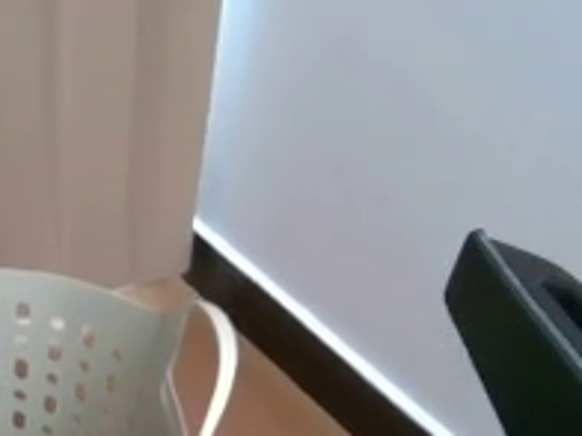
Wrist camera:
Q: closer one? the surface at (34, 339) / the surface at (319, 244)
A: The surface at (34, 339)
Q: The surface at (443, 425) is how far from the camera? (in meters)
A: About 1.14 metres
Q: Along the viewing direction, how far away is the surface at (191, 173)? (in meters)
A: About 1.31 metres
